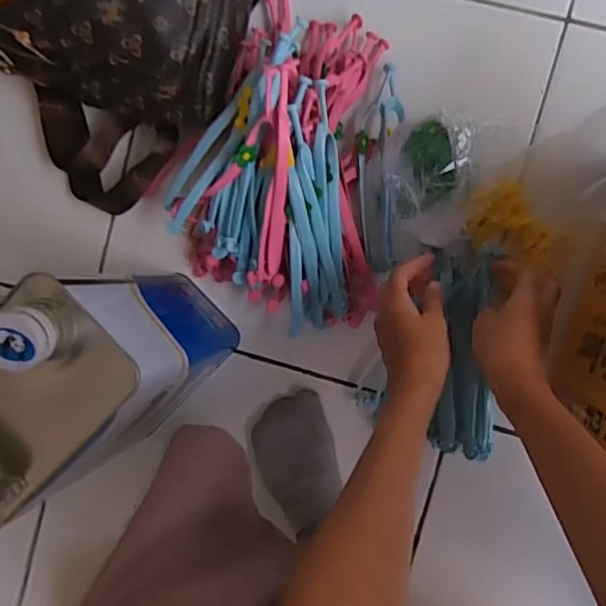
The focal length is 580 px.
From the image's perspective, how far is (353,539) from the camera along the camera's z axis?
0.972 feet

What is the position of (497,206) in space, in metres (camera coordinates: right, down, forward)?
(0.185, -0.090, 0.538)

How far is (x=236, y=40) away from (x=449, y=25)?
0.680 ft

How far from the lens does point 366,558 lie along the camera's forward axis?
289mm

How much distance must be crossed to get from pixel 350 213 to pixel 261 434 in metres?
0.237

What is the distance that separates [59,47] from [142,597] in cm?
43.7

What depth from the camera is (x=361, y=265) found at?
0.566 metres

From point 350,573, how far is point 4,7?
19.63 inches

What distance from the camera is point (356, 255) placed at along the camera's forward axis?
0.563 meters

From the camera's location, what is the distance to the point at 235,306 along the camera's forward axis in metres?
0.608

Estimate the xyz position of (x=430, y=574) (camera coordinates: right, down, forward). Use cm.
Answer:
(14.2, 29.8, 62.7)

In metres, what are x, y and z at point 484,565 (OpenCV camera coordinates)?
(0.196, 0.282, 0.607)

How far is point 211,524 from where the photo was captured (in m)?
0.367

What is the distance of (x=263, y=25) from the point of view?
582 millimetres

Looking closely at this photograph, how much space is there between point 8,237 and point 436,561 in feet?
1.991

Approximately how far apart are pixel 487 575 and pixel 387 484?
36.3 centimetres

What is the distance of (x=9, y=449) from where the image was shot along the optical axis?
1.339 ft

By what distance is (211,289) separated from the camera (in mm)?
608
